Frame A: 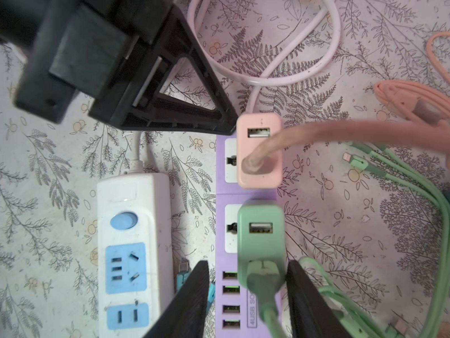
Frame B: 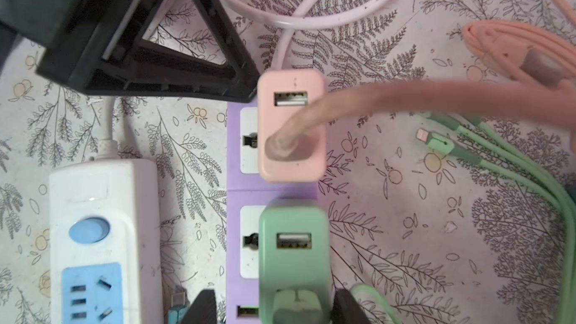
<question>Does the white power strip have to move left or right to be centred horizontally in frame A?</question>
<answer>right</answer>
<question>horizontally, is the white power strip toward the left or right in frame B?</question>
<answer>left</answer>
